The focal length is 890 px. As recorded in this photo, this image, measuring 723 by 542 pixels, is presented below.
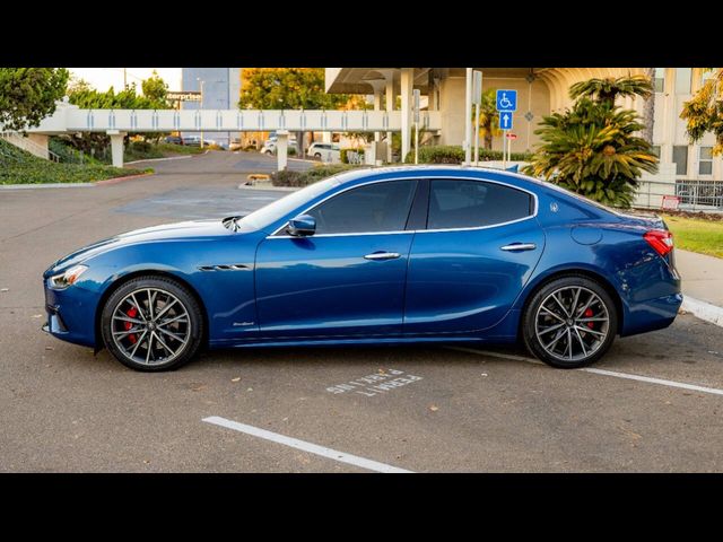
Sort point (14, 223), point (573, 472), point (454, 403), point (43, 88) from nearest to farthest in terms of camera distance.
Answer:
point (573, 472) < point (454, 403) < point (14, 223) < point (43, 88)

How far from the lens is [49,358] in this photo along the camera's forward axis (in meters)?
7.40

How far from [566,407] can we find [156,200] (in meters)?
23.6

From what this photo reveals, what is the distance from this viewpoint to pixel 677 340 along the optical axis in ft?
27.1

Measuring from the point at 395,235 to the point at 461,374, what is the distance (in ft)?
3.94

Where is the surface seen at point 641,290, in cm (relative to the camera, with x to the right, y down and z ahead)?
(224, 16, 718)

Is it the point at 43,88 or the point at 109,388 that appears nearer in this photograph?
the point at 109,388

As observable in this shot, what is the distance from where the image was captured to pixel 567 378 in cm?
689

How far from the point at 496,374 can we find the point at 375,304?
1.10m

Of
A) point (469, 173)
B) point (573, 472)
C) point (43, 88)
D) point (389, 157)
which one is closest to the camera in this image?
point (573, 472)

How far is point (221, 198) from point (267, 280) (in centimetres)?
2323

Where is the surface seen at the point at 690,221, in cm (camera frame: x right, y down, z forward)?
(787, -117, 2138)

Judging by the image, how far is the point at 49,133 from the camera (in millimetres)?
57188

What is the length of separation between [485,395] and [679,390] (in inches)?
58.0

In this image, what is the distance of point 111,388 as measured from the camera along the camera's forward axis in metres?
6.48

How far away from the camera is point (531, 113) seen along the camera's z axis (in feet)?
169

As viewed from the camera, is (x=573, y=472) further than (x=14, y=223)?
No

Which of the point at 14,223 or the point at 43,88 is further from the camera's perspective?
the point at 43,88

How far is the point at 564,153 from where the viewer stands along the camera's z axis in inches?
509

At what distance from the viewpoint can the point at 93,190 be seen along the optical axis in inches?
1328

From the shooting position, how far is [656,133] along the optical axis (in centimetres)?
3981

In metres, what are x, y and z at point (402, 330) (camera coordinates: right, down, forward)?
(0.32, 0.47, 7.01)

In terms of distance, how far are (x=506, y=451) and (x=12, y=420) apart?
3.12 m
